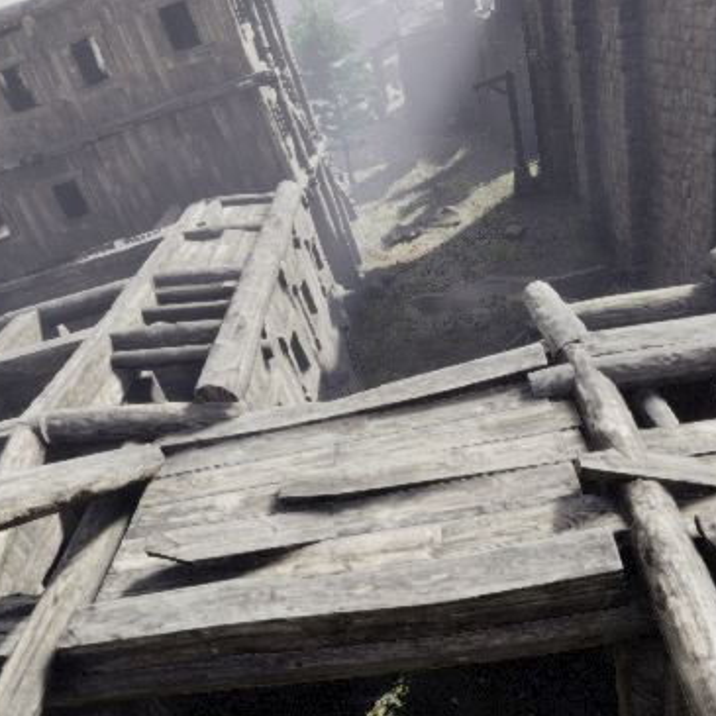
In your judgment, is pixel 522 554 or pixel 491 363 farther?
pixel 491 363

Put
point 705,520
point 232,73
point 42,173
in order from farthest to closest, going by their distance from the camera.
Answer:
point 42,173 → point 232,73 → point 705,520

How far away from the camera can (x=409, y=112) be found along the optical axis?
4014 centimetres

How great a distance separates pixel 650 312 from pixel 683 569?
4.96 m

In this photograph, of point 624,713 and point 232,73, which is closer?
point 624,713

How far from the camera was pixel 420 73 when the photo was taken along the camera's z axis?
1551 inches

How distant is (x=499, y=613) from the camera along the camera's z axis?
426cm

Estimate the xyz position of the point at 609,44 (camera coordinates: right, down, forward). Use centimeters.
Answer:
(606, -751, 1586)

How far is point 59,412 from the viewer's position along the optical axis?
23.7ft

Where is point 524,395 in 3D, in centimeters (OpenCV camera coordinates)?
(159, 38, 600)

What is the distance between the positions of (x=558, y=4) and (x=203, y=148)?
13.6m

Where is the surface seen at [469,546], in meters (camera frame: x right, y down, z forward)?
(0.84, 1.43, 4.65)

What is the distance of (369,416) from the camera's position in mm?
6427

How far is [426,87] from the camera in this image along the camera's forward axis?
39.6 meters

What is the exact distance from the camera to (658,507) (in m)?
4.34

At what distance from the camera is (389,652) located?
177 inches

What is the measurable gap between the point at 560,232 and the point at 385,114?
28.8 metres

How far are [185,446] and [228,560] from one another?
207cm

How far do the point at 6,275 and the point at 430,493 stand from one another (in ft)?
55.0

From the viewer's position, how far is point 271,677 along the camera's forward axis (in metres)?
4.70

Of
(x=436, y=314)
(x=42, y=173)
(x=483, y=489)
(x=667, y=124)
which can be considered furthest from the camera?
(x=436, y=314)

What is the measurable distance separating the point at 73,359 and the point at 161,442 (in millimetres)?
2426

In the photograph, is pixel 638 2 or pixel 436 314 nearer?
pixel 638 2
